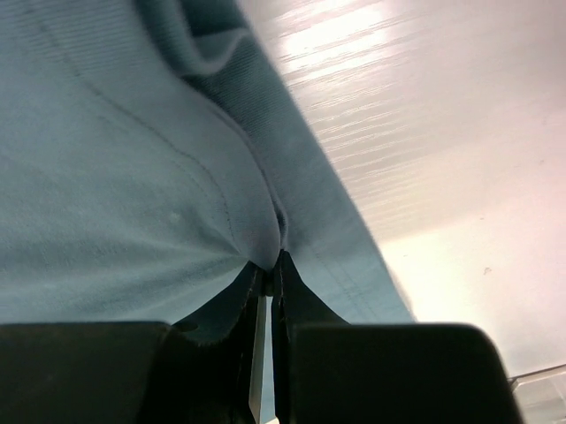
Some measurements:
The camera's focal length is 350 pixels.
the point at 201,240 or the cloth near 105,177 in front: The cloth near 105,177
